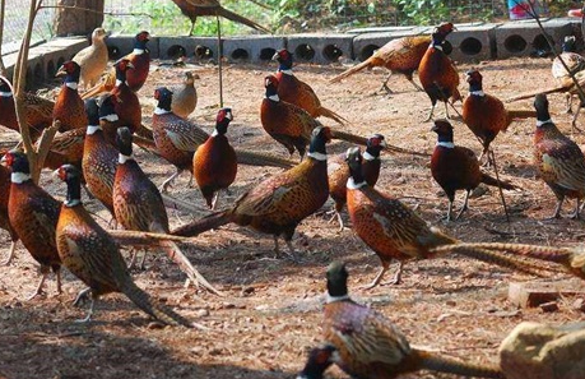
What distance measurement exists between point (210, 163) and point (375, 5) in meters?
7.25

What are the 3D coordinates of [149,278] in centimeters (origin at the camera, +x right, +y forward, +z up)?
(-80, 696, -50)

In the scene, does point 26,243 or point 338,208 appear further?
point 338,208

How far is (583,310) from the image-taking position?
606cm

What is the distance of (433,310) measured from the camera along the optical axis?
6.15 metres

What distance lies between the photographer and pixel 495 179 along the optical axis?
8.11 meters

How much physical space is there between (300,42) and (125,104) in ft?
15.1

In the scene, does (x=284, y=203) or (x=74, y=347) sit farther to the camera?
(x=284, y=203)

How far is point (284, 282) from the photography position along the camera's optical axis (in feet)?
22.3

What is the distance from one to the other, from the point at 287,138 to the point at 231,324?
328cm

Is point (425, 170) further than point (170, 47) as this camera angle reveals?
No

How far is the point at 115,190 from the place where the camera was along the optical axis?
23.5 feet

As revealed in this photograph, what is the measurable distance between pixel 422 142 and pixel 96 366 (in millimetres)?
4815

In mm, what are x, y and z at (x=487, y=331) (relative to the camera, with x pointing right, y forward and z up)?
(908, 5796, -659)

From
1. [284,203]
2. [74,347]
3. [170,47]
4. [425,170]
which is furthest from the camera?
[170,47]

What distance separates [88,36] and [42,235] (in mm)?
8061

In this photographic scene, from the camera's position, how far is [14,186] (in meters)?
6.69

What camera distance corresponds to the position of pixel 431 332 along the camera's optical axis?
5.80 meters

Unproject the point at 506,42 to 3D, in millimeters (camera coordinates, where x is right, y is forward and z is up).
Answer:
(2240, 12968, 1533)

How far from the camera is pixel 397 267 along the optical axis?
6.93 meters

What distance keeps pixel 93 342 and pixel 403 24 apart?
937cm

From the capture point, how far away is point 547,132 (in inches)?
314

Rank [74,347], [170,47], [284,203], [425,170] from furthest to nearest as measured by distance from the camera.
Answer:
[170,47] → [425,170] → [284,203] → [74,347]
